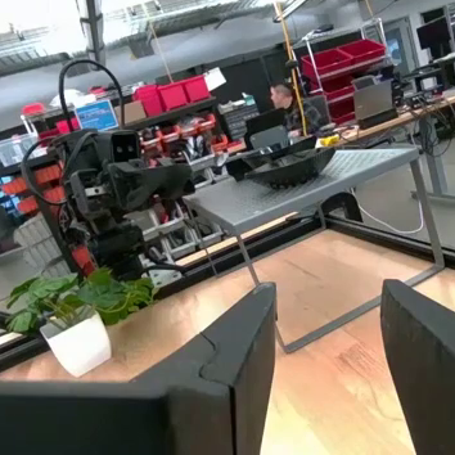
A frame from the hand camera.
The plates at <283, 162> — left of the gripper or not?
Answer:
yes
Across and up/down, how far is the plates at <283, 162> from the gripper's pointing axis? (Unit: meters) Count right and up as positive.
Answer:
(-0.013, -0.046)
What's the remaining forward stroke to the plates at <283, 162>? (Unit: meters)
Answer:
0.392
